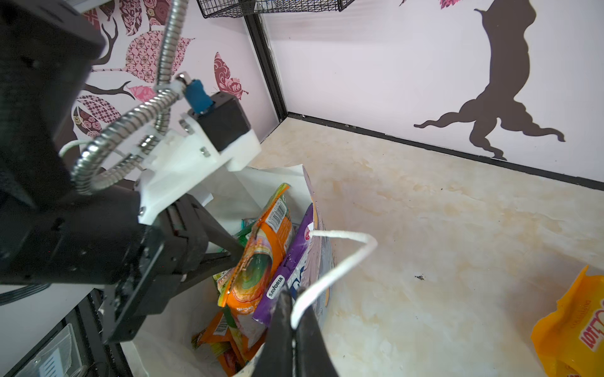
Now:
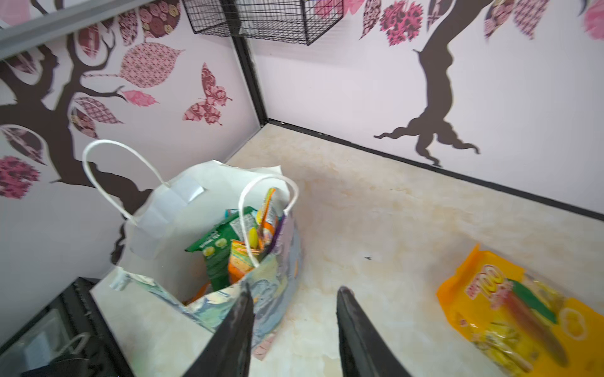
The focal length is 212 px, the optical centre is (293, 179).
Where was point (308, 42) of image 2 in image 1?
[340, 8]
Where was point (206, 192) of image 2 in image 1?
[217, 199]
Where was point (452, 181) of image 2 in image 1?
[524, 178]
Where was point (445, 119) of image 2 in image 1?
[516, 98]
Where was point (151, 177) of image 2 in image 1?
hidden
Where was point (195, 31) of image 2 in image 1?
[205, 15]
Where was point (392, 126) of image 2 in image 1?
[439, 111]
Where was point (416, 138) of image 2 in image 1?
[471, 124]
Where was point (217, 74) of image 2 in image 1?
[231, 65]
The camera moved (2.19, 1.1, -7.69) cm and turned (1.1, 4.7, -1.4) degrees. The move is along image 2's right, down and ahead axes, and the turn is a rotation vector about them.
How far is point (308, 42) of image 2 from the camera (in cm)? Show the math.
Match in image 1: (340, 8)
Lens distortion: small, but non-square pixels can throw off triangulation
Depth ≈ 39.5 cm
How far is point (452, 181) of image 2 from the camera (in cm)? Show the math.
Match in image 1: (524, 178)
Lens distortion: small
Corrected for the turn = (524, 178) rotated by (-1.1, -4.7, 1.4) degrees = (489, 187)
Shift in x = 489 - 452 = 37 px
Pixels from centre = 489 - 293 = 196 px
Depth = (focal length * move right - pixels from centre * move ahead) / shift = (212 * 2.19 - 196 * (-7.69)) / 37 = (464.28 - (-1507.24)) / 37 = 1971.52 / 37 = 53.3 cm
